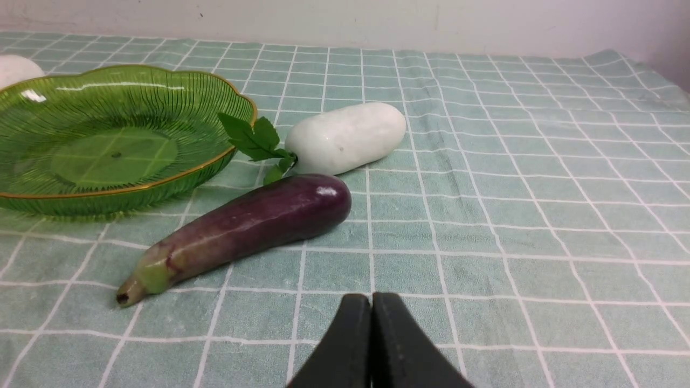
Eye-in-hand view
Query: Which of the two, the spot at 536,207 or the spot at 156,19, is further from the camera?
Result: the spot at 156,19
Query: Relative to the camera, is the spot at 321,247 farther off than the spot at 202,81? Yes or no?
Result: no
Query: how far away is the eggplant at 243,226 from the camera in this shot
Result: 32.0 centimetres
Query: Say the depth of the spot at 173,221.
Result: 37.0 centimetres
